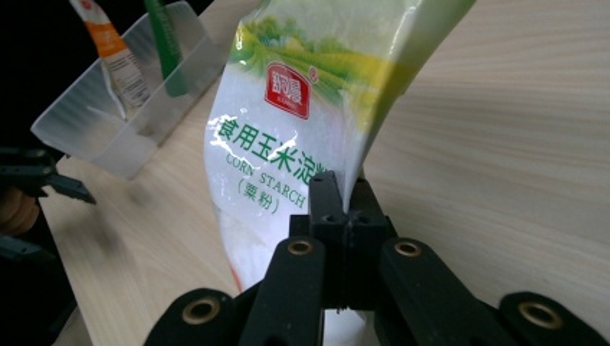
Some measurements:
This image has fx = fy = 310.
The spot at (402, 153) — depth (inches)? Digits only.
9
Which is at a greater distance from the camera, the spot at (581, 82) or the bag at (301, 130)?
spot at (581, 82)
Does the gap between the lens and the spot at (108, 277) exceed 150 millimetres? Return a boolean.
True
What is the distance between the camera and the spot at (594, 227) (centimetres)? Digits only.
14
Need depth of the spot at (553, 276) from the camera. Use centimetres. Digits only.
14
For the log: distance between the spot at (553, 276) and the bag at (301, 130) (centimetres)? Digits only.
13
